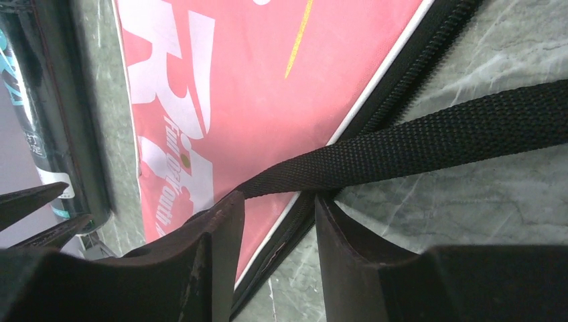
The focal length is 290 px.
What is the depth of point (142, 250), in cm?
7.5
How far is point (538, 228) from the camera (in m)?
0.100
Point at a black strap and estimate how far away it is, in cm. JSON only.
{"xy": [512, 122], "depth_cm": 8.4}
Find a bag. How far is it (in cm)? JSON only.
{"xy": [249, 96], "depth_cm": 15.0}
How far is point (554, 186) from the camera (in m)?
0.093
